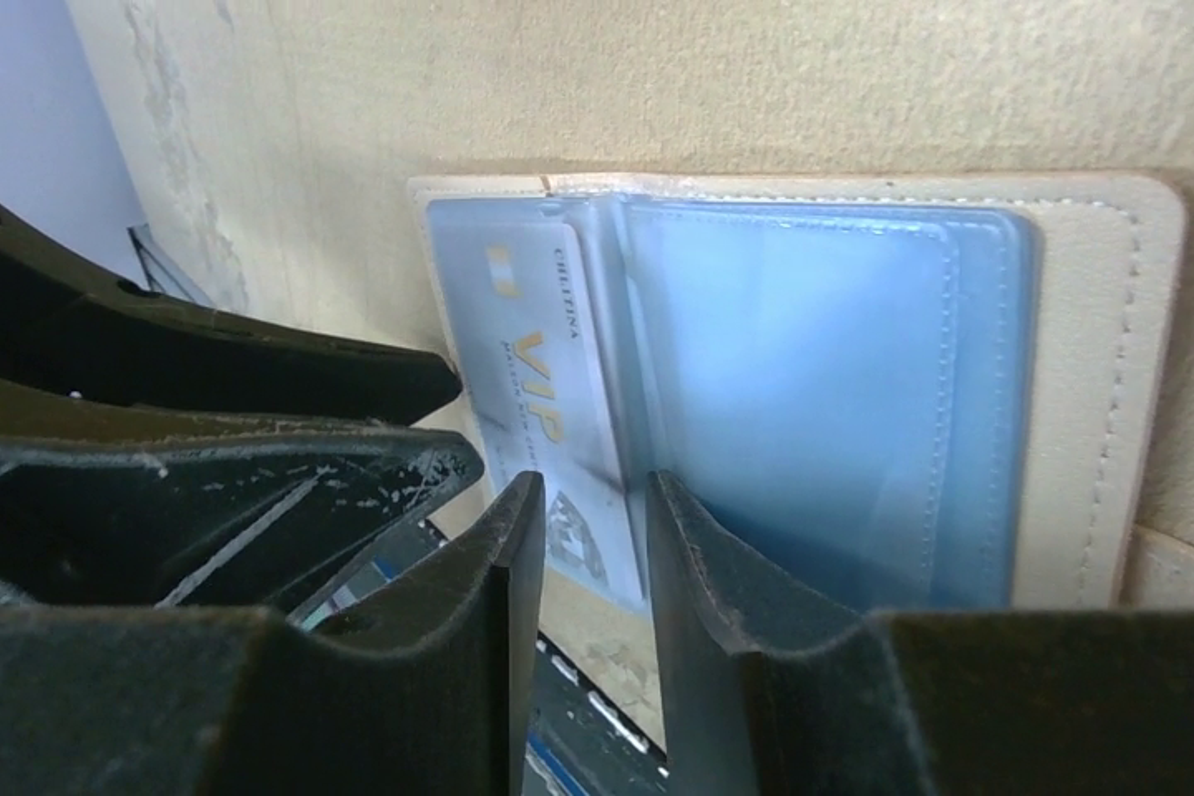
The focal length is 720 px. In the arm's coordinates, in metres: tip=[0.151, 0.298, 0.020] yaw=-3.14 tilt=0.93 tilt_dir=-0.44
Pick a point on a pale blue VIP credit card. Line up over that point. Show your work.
Pale blue VIP credit card: at (509, 266)
Going straight down, the gripper lands at: (615, 474)
Error right in the picture: about -0.035 m
Error up in the picture: about 0.036 m
Picture right, in the arm's axes = (cos(yaw), sin(yaw)) = (cos(-3.14), sin(-3.14)) = (-1.000, -0.002)
Picture up, in the arm's axes = (-sin(yaw), cos(yaw)) = (0.002, -1.000)
Move = error right * picture right + error up * picture up = -0.035 * (-1.000, -0.002) + 0.036 * (0.002, -1.000) = (0.035, -0.036) m
Goal = tip + move = (0.151, 0.298) + (0.035, -0.036) = (0.186, 0.262) m
Distance to move = sqrt(0.035^2 + (-0.036)^2) = 0.050 m
Already lined up (within 0.02 m)? 0.050 >= 0.02, so no
